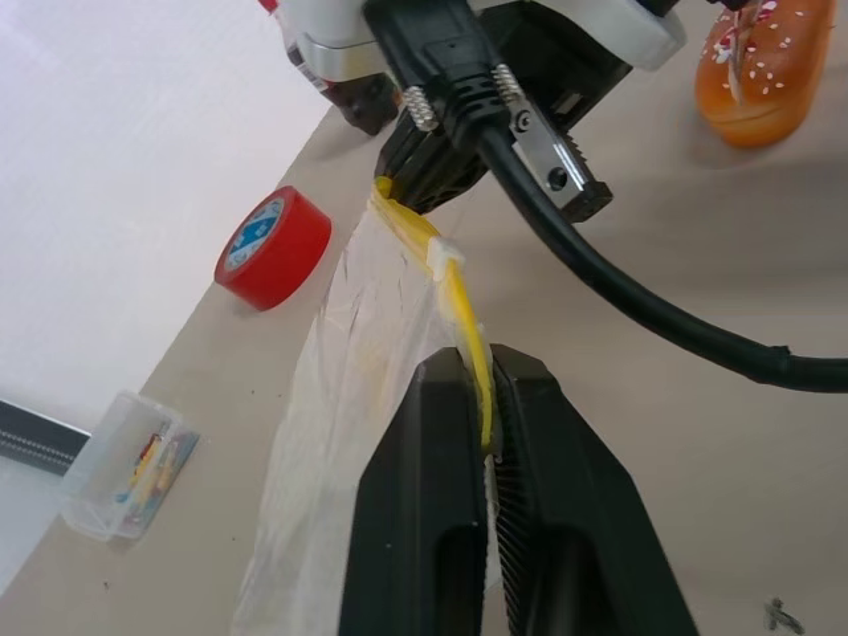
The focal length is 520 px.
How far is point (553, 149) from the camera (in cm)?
13.1
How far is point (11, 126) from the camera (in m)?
0.626
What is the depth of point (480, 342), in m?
0.087
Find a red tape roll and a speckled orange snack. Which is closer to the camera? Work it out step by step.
Red tape roll: pixel (274, 248), depth ~ 44.4 cm
Speckled orange snack: pixel (763, 53), depth ~ 19.7 cm
Compare the depths: 19.7 < 44.4
Closer: speckled orange snack
